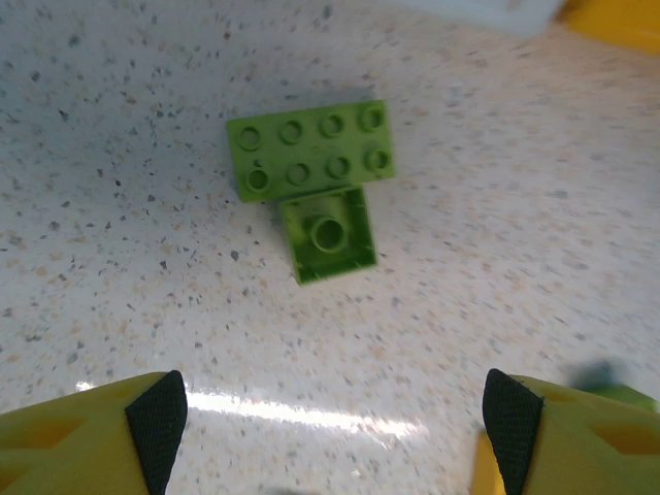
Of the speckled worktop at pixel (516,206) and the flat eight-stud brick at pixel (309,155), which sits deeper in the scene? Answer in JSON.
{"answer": "speckled worktop"}

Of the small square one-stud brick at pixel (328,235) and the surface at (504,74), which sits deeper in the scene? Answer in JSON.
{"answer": "surface at (504,74)"}

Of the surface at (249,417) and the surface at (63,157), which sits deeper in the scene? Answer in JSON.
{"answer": "surface at (249,417)"}

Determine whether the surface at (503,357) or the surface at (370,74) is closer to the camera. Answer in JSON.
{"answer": "surface at (370,74)"}

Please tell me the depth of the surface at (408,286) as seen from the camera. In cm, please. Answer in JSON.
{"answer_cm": 18.1}

